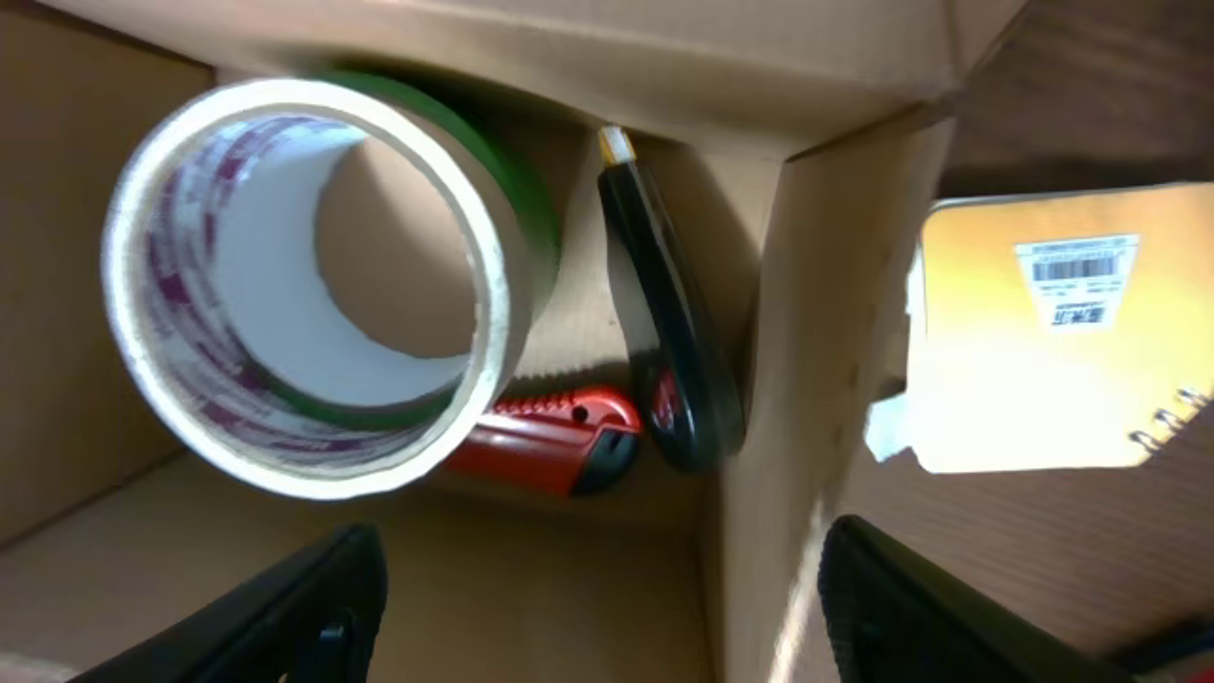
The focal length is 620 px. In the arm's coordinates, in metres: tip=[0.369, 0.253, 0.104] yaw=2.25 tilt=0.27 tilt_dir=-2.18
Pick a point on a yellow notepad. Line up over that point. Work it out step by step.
Yellow notepad: pixel (1053, 342)
Spot straight below the gripper: (627, 396)
Error right in the image ≈ 0.121 m
Error up in the image ≈ 0.021 m
Image right, in the arm's axes = (cos(yaw), sin(yaw)) = (cos(2.25), sin(2.25)) = (-0.628, 0.778)
Image up, in the arm's axes = (-sin(yaw), cos(yaw)) = (-0.778, -0.628)
Move = error right * image right + error up * image up = 0.121 * (-0.628, 0.778) + 0.021 * (-0.778, -0.628) = (-0.092, 0.081) m
Target = tip + move = (0.369, 0.253) + (-0.092, 0.081) = (0.277, 0.334) m
Distance to move = sqrt((-0.092)^2 + 0.081^2) = 0.123 m
Lined up before the move (within 0.02 m)? 0.123 >= 0.02, so no
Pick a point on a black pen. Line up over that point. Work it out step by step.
Black pen: pixel (653, 325)
Spot straight below the gripper: (627, 396)
Error right in the image ≈ 0.007 m
Error up in the image ≈ 0.026 m
Image right, in the arm's axes = (cos(yaw), sin(yaw)) = (cos(2.25), sin(2.25)) = (-0.628, 0.778)
Image up, in the arm's axes = (-sin(yaw), cos(yaw)) = (-0.778, -0.628)
Move = error right * image right + error up * image up = 0.007 * (-0.628, 0.778) + 0.026 * (-0.778, -0.628) = (-0.025, -0.011) m
Target = tip + move = (0.369, 0.253) + (-0.025, -0.011) = (0.344, 0.242) m
Distance to move = sqrt((-0.025)^2 + (-0.011)^2) = 0.027 m
Lined up before the move (within 0.02 m)? 0.027 >= 0.02, so no
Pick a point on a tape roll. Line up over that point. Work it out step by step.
Tape roll: pixel (312, 285)
Spot straight below the gripper: (627, 396)
Error right in the image ≈ -0.102 m
Error up in the image ≈ 0.034 m
Image right, in the arm's axes = (cos(yaw), sin(yaw)) = (cos(2.25), sin(2.25)) = (-0.628, 0.778)
Image up, in the arm's axes = (-sin(yaw), cos(yaw)) = (-0.778, -0.628)
Move = error right * image right + error up * image up = -0.102 * (-0.628, 0.778) + 0.034 * (-0.778, -0.628) = (0.038, -0.101) m
Target = tip + move = (0.369, 0.253) + (0.038, -0.101) = (0.407, 0.152) m
Distance to move = sqrt(0.038^2 + (-0.101)^2) = 0.108 m
Lined up before the move (within 0.02 m)? 0.108 >= 0.02, so no
